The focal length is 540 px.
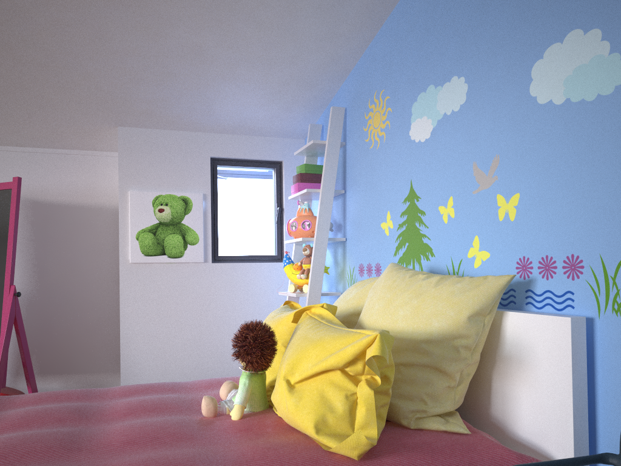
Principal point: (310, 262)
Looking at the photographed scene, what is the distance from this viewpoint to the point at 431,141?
219 centimetres

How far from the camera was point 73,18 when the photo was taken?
235 cm

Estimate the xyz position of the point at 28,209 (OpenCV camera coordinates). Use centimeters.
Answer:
(-181, -34, 345)

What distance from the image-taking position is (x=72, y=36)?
2.46 meters

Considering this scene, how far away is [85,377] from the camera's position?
3.54 meters

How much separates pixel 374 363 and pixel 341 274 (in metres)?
1.66

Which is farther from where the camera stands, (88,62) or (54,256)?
(54,256)

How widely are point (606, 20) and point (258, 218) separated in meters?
2.52

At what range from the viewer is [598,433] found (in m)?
1.44

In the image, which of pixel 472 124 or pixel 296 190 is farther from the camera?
pixel 296 190

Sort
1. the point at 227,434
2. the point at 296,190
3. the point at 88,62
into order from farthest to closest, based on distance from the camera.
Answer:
1. the point at 296,190
2. the point at 88,62
3. the point at 227,434

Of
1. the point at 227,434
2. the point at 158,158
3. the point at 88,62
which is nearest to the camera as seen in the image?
the point at 227,434

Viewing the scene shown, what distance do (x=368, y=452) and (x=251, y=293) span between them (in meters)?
2.21

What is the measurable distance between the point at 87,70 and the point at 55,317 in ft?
5.32

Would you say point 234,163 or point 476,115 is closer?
point 476,115

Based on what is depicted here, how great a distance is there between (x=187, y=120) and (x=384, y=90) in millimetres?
1319

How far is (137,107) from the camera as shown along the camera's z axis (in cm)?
310

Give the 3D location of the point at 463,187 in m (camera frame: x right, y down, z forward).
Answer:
(0.57, -0.28, 1.99)

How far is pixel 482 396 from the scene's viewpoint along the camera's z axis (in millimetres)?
1766

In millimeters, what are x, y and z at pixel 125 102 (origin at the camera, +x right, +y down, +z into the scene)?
(-1046, -904, 3041)

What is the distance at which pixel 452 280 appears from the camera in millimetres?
1707

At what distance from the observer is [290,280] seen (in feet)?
10.2

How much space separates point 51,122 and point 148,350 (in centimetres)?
148
